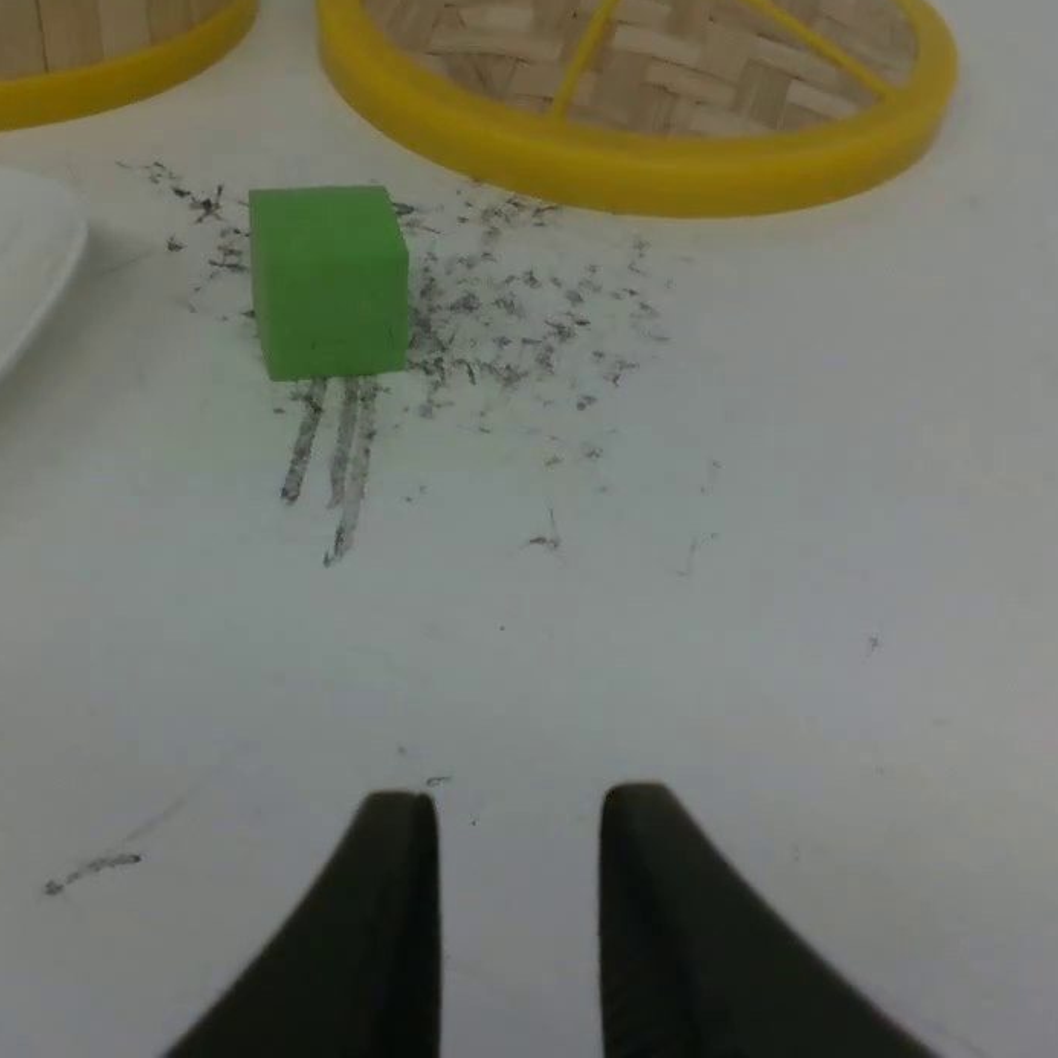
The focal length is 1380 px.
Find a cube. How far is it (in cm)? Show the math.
Location: (327, 238)
Endpoints: (326, 188), (335, 376)
Apparent span = √((335 - 326)² + (376 - 188)²) = 188 px
True span ≈ 4.6 cm
Depth = focal length · true span / apparent span = 1380 · 4.6 / 188 = 33.8 cm
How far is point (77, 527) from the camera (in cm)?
30.3
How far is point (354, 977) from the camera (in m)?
0.085
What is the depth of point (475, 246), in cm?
39.7
